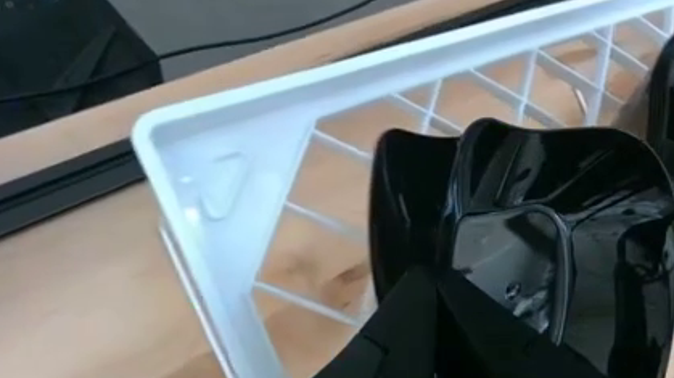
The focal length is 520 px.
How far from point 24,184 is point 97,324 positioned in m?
0.075

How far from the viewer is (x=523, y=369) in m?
0.062

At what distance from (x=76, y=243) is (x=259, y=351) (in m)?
0.170

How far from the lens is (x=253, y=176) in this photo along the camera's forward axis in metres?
0.158

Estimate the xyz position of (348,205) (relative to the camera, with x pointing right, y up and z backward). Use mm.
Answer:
(8, -10, -322)

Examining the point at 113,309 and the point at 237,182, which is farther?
the point at 113,309

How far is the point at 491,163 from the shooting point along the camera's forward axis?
12.5 centimetres

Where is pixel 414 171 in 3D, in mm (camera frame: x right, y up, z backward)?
(20, 5, -135)

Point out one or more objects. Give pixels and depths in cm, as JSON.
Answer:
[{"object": "glossy black square dish", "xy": [560, 238], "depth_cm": 12.4}]

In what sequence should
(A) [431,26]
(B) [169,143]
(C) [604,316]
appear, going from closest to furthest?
(C) [604,316] → (B) [169,143] → (A) [431,26]

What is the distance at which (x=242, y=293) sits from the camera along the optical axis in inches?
5.73

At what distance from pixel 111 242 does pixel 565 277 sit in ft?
0.754

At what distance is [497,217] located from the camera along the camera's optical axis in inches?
4.85

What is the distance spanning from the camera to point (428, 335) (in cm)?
7.3

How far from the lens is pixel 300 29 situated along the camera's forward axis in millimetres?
1305

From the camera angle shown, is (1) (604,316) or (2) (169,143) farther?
(2) (169,143)

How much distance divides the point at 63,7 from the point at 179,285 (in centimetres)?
50.2

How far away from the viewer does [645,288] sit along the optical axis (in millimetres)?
123
